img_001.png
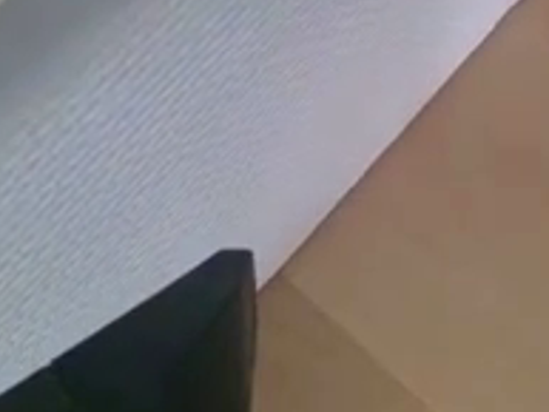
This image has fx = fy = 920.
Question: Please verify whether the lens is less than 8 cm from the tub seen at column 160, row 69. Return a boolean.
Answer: False

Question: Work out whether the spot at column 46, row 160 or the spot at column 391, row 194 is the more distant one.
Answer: spot at column 391, row 194

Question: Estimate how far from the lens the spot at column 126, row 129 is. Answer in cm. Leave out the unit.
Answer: 19.0

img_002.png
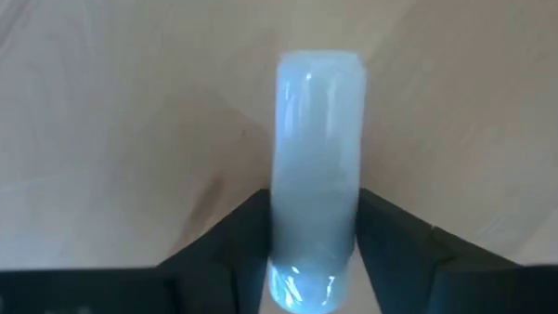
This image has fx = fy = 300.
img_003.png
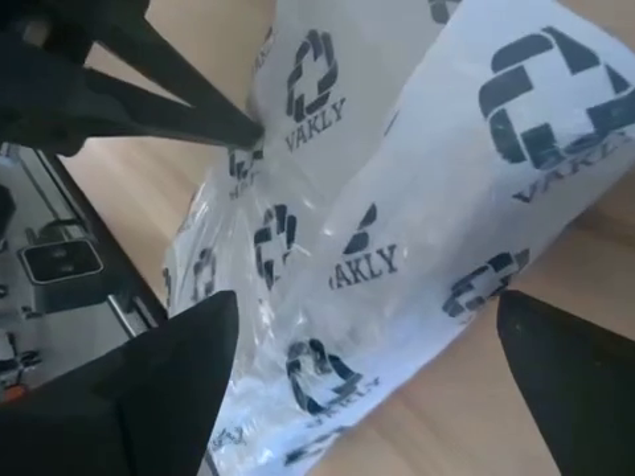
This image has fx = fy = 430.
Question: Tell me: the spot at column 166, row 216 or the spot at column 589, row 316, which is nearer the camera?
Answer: spot at column 589, row 316

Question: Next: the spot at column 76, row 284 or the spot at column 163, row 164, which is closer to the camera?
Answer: spot at column 163, row 164

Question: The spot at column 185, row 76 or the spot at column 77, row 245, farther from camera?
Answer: spot at column 77, row 245

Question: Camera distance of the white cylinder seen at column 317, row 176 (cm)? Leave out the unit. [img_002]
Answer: 8.4

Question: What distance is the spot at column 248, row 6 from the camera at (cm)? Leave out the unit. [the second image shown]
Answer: 8.8

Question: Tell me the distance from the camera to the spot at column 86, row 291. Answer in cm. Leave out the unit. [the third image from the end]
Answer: 22.7

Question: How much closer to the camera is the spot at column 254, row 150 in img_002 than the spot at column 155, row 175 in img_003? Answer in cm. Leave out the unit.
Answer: 16.0

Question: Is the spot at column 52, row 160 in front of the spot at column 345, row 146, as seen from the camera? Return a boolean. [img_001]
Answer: True

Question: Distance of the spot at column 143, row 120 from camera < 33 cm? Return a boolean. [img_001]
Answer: True

